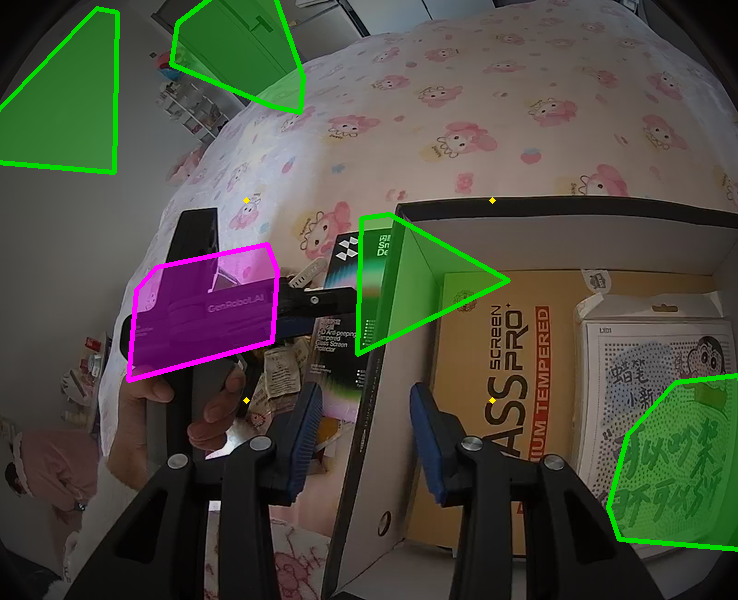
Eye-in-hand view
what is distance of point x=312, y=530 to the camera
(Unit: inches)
7.8 inches.
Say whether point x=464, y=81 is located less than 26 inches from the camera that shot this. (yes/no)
Yes.
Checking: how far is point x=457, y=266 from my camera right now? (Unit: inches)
8.2 inches.
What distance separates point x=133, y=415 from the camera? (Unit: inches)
5.3 inches.
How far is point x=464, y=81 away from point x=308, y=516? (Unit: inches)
25.2 inches.
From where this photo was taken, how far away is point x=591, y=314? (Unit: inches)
5.8 inches.
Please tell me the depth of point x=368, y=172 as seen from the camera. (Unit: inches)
12.9 inches.
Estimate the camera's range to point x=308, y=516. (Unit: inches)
8.1 inches.
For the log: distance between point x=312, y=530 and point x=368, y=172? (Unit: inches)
15.6 inches.
